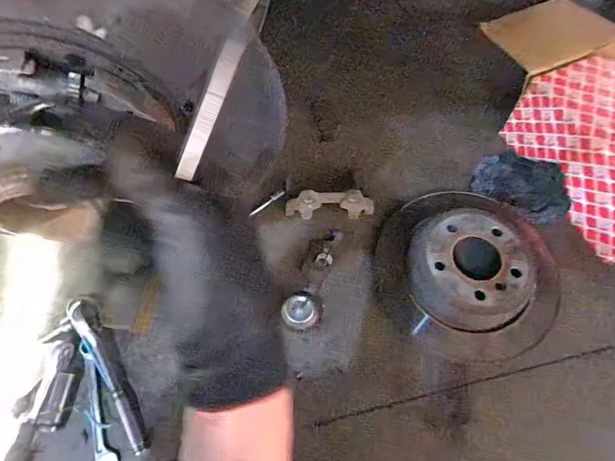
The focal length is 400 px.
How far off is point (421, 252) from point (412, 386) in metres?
0.202

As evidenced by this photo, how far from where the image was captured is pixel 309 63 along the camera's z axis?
93.6cm

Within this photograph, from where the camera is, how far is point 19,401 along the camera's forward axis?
1.959 feet

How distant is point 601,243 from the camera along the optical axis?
27.29 inches

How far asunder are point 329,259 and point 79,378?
415 millimetres

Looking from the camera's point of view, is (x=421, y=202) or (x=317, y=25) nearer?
(x=421, y=202)

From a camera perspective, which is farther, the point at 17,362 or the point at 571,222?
the point at 571,222

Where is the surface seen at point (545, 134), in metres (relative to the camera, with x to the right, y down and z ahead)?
(0.424, -0.171, 0.721)

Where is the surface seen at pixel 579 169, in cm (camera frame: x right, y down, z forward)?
(45.5, -10.2, 67.8)

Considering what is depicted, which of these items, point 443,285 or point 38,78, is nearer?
point 38,78

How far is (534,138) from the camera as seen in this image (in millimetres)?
743

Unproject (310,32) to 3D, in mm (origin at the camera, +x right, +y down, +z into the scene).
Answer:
(7, -454, 926)

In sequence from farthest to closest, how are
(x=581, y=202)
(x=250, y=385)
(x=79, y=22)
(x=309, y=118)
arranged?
(x=309, y=118)
(x=581, y=202)
(x=79, y=22)
(x=250, y=385)

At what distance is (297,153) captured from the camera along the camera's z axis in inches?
33.41

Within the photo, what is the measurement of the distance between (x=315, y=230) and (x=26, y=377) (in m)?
0.502

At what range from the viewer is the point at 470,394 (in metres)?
0.670

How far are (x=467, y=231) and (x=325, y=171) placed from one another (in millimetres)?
294

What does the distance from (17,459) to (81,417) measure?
0.304 feet

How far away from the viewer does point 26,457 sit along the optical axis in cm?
56.4

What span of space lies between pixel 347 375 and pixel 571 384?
33.2cm

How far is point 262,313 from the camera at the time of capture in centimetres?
21.8

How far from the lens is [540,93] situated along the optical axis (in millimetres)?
692

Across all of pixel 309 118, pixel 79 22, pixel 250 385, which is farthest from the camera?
pixel 309 118
